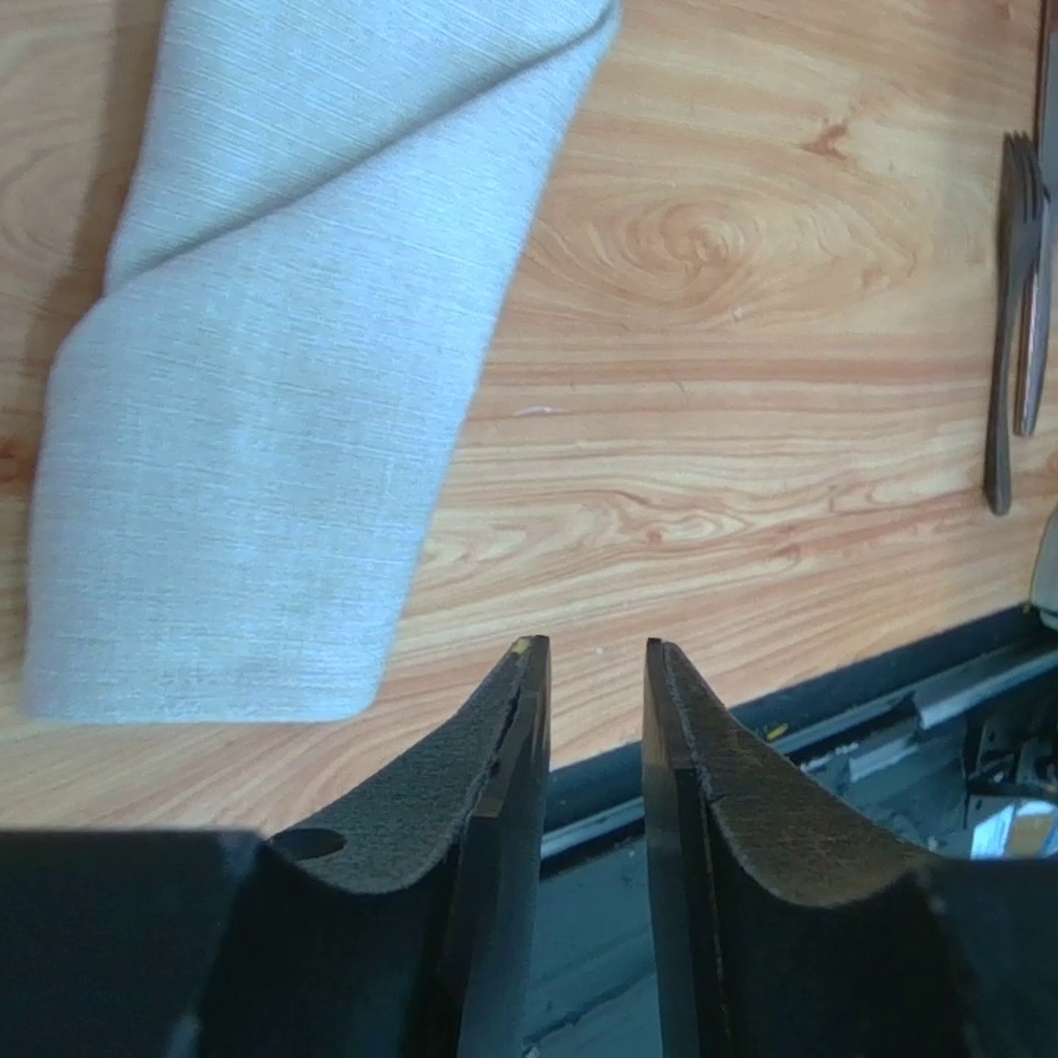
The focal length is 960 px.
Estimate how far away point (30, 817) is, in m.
0.211
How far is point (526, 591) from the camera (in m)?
0.285
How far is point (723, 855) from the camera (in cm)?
7.0
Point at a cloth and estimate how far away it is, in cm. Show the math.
Location: (271, 362)
Opposite edges: (106, 288), (467, 403)
Size in the image = sqrt((467 - 106)**2 + (403 - 288)**2) = 379 px
True size ~ 7.9 cm
Distance from the camera = focal length * true size / size in the image = 960 * 7.9 / 379 = 20.0 cm
